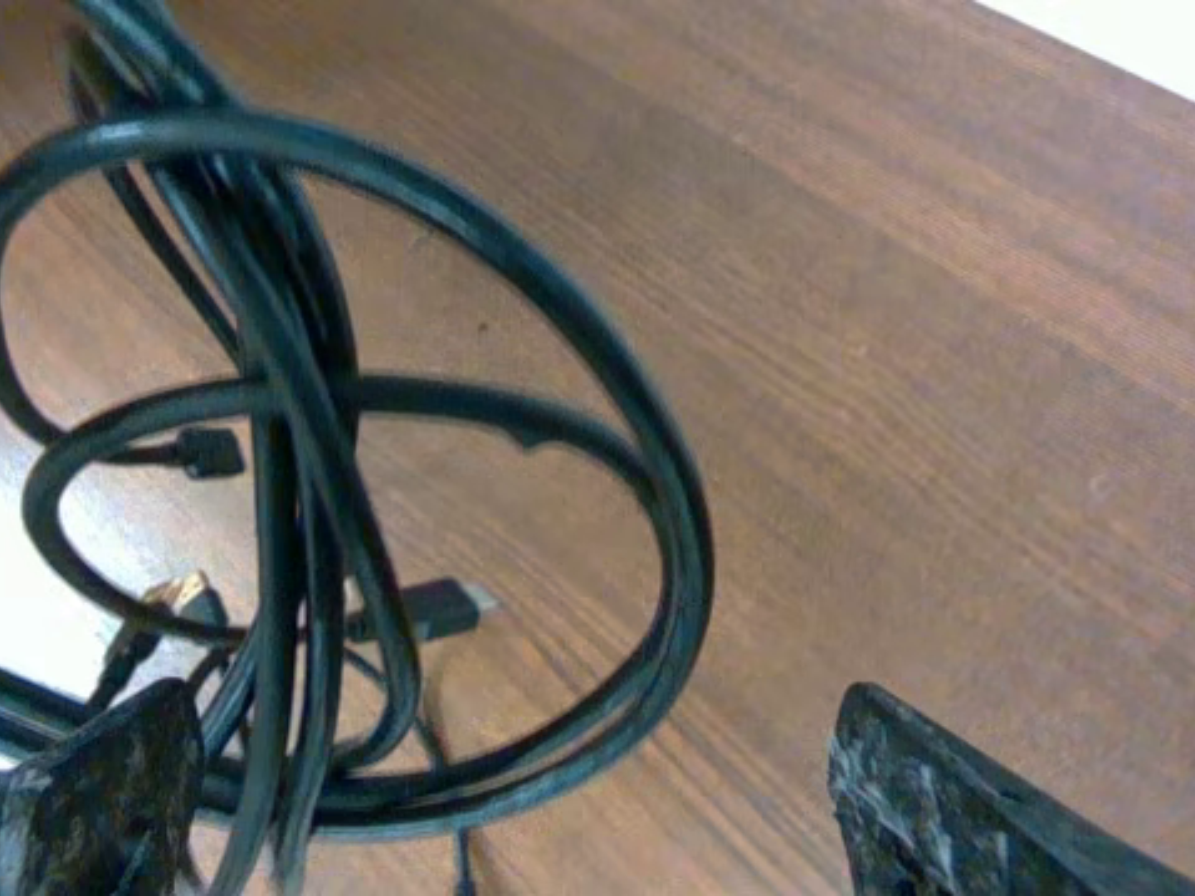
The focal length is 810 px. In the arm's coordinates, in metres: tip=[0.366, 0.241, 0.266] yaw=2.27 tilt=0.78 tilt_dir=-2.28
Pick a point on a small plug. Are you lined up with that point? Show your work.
Small plug: at (449, 606)
Where the gripper would land if it went straight down: (619, 734)
Gap right in the picture ≈ -0.077 m
Gap up in the picture ≈ 0.057 m
Picture right, in the arm's axes = (cos(yaw), sin(yaw)) = (cos(2.27), sin(2.27)) = (-0.644, 0.765)
Picture up, in the arm's axes = (-sin(yaw), cos(yaw)) = (-0.765, -0.644)
Move = gap right × picture right + gap up × picture up = -0.077 × (-0.644, 0.765) + 0.057 × (-0.765, -0.644) = (0.006, -0.096) m
Goal = tip + move = (0.366, 0.241) + (0.006, -0.096) = (0.372, 0.145) m
Length of the move = √(0.006² + (-0.096)²) = 0.096 m
Lined up (within 0.02 m)? 0.096 ≥ 0.02, so no
